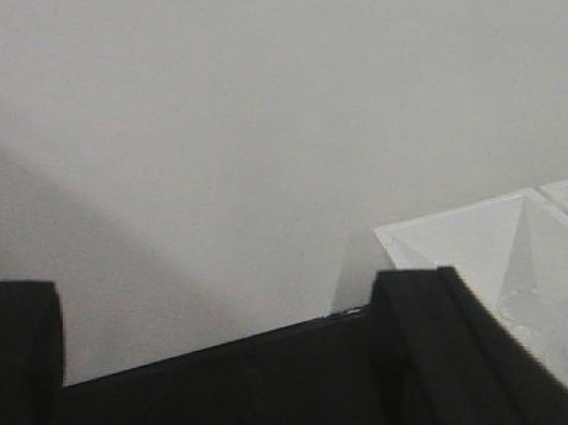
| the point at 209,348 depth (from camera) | 796 millimetres |
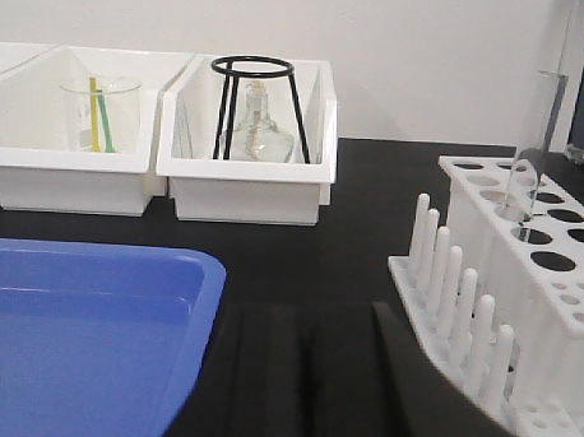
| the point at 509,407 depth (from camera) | 353 millimetres |
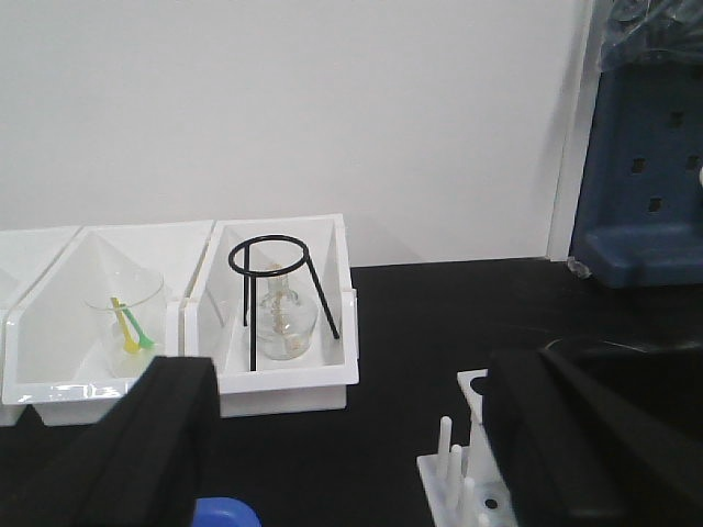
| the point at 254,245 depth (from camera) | 593 millimetres |
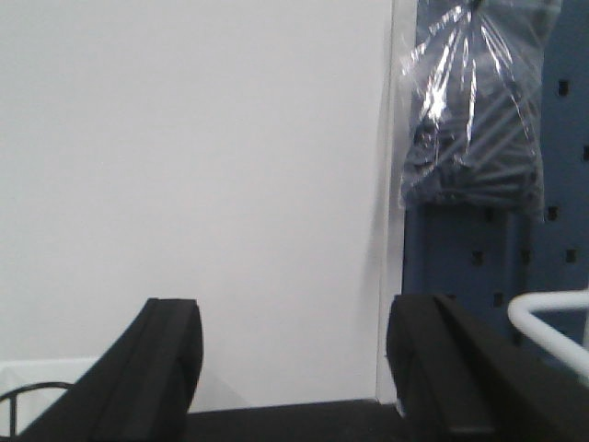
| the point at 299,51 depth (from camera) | 559 millimetres |
